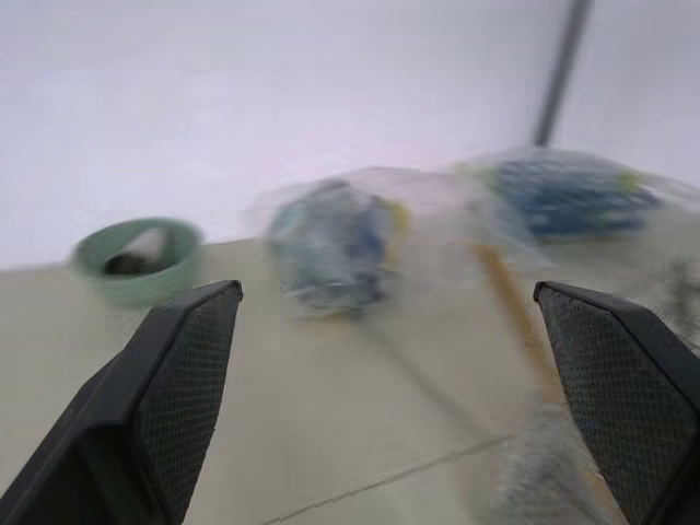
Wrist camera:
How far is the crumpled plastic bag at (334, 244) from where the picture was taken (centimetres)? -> Close to 50.4cm.
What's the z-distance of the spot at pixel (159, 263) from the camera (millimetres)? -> 535mm.
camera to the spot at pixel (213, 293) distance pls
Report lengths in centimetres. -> Roughly 8.9cm.
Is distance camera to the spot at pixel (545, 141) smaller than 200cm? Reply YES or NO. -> YES
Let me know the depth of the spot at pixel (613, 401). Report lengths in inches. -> Around 2.9in.
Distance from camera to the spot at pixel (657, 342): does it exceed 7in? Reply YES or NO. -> NO
